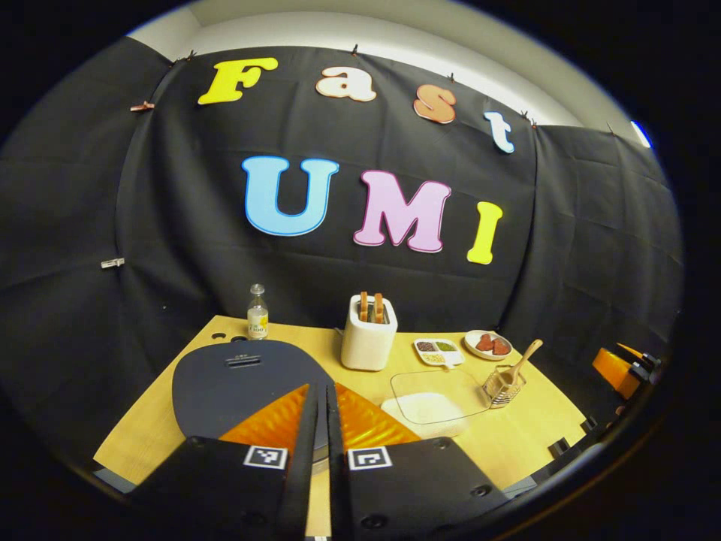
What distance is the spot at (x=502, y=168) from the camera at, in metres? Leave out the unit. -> 0.867
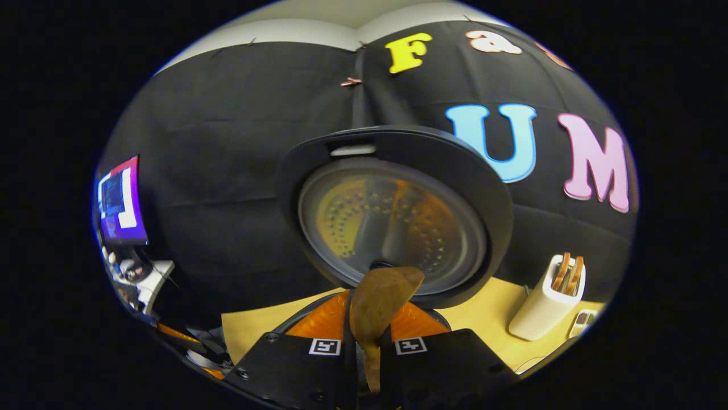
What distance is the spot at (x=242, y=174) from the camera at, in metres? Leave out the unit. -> 0.737
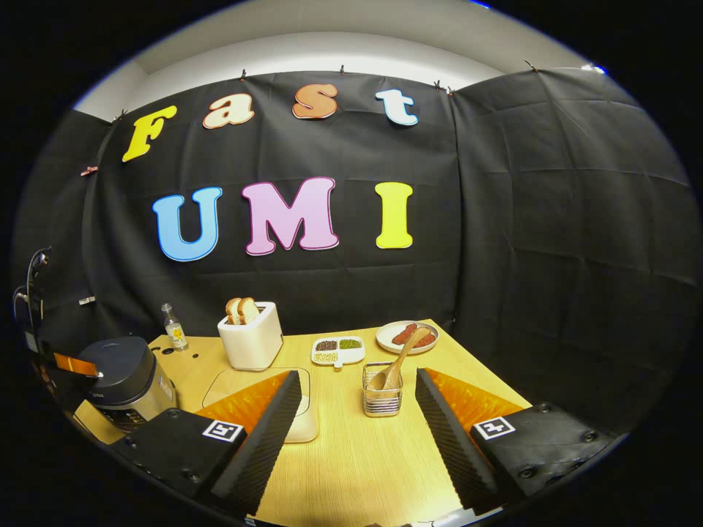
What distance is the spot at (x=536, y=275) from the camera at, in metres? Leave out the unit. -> 0.756
